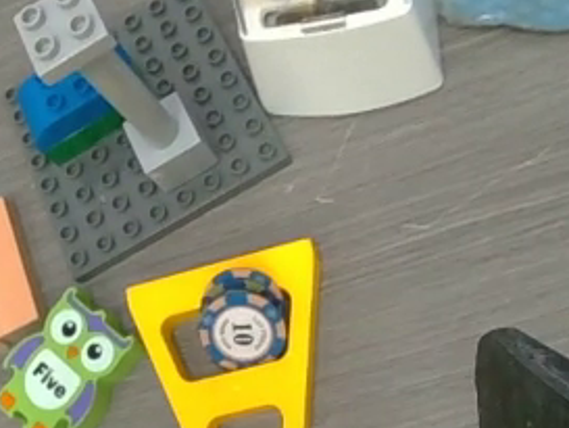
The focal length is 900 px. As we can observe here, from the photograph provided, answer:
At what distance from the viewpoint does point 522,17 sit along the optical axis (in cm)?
44.1

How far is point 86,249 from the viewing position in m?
0.466

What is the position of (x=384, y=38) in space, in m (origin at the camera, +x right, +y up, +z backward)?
(0.045, 0.080, -0.416)

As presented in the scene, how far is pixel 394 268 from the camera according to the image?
17.00 inches

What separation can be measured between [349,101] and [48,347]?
0.193 m

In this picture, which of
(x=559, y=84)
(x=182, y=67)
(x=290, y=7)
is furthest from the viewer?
(x=182, y=67)

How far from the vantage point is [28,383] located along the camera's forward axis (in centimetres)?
43.8

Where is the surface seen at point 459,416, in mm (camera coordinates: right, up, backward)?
(77, -90, -403)

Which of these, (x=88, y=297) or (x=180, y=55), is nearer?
(x=88, y=297)

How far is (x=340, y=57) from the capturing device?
423 millimetres

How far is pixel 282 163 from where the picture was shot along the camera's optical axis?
459mm

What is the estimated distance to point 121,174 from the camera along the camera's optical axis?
474 millimetres

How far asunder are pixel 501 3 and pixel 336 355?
18.4 cm

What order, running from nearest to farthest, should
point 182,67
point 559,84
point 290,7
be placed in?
point 290,7 → point 559,84 → point 182,67

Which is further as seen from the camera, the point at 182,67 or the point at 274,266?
the point at 182,67

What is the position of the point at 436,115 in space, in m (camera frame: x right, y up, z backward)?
(0.074, 0.048, -0.452)

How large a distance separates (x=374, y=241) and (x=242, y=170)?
0.075 meters

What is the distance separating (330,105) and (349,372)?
0.132 metres

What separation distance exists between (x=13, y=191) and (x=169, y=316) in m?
0.131

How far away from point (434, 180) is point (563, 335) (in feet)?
0.309

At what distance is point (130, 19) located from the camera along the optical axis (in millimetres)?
507

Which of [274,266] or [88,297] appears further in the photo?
[88,297]

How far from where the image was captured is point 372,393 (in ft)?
1.362
